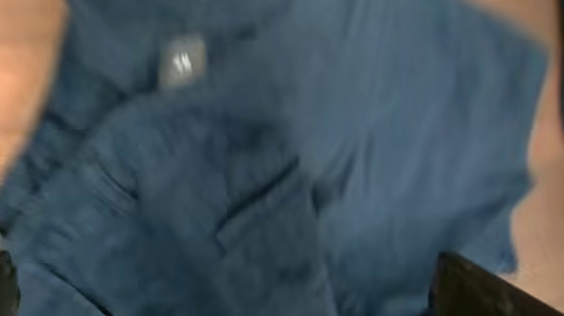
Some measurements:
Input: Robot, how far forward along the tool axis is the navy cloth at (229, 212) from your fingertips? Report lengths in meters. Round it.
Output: 0.13
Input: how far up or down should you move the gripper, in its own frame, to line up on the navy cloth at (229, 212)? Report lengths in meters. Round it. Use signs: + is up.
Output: -0.09
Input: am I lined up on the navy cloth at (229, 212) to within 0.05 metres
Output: nope
